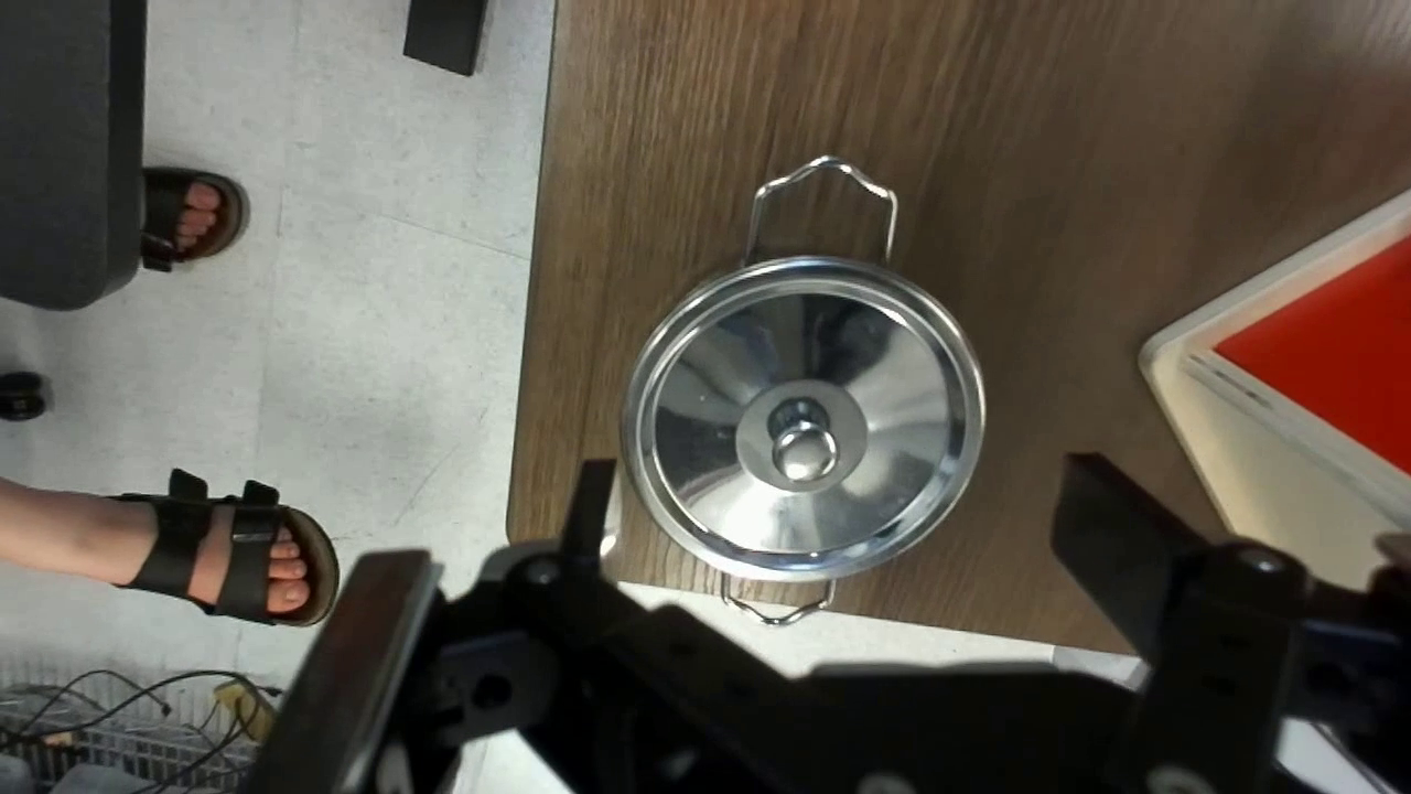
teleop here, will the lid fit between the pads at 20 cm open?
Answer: yep
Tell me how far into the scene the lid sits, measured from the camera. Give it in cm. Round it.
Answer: 21 cm
